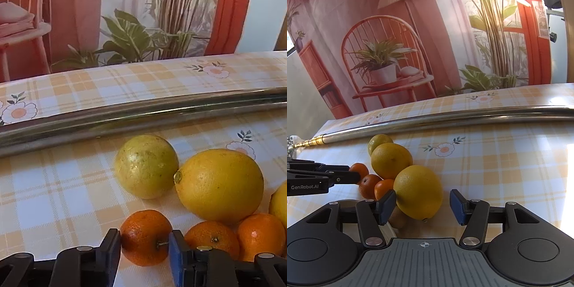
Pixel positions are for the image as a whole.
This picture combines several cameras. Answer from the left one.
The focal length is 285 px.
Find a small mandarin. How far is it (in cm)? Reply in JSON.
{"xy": [145, 237], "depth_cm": 14.6}
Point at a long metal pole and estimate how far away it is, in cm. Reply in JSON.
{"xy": [91, 128], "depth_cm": 23.9}
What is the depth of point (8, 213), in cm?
19.4
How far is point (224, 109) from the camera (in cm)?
28.5
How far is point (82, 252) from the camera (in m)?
0.104
